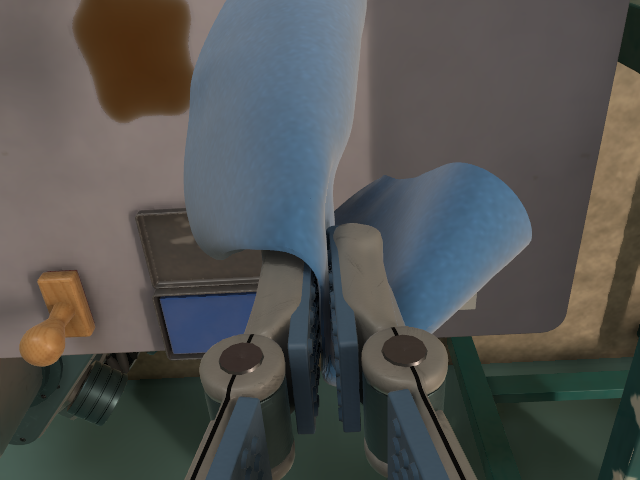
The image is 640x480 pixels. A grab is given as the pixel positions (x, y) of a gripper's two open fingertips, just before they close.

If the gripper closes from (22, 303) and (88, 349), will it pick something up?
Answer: Yes

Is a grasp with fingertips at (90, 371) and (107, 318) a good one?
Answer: No

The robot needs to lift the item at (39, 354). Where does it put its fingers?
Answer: [[22, 299], [70, 362]]

